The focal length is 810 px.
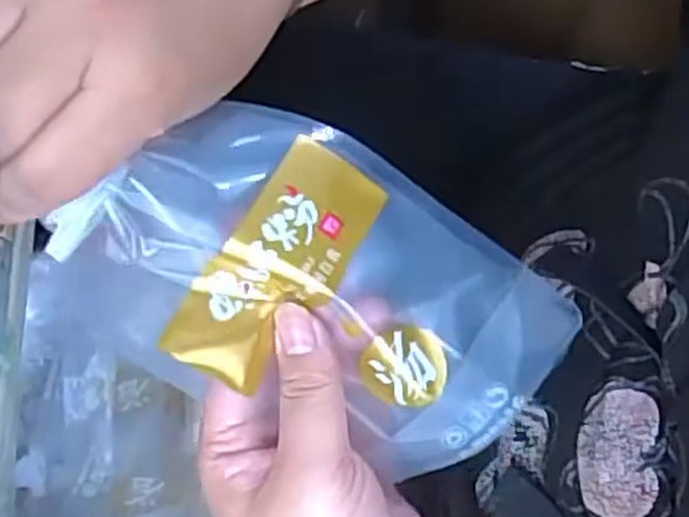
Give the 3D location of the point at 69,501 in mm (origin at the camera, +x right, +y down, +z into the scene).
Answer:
(-208, 184, 620)

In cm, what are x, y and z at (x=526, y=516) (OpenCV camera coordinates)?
(7.6, 10.8, 34.1)

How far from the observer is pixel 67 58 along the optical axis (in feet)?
0.762

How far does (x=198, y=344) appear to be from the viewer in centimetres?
29.0

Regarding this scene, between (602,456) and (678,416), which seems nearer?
(678,416)

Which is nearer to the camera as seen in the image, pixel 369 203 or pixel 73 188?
pixel 73 188

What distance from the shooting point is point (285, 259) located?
0.282 metres

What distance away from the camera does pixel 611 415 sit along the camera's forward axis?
0.313m

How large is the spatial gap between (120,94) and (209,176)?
0.054 meters

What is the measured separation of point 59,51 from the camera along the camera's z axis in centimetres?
23.1

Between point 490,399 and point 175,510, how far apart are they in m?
0.386

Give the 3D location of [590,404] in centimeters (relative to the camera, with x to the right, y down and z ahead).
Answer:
(9.8, 5.9, 32.6)

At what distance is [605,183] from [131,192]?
21.2cm

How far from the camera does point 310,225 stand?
283 millimetres

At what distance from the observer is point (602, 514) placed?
0.316 metres

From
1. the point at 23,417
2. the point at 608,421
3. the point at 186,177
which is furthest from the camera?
the point at 23,417

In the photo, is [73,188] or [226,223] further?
[226,223]

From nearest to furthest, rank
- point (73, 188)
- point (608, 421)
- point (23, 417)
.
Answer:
point (73, 188)
point (608, 421)
point (23, 417)

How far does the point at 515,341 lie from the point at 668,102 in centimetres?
11.5

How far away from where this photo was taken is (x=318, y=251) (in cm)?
28.3

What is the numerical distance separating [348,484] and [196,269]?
91 mm

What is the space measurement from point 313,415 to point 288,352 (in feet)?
0.079

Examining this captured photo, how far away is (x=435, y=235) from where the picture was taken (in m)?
0.301
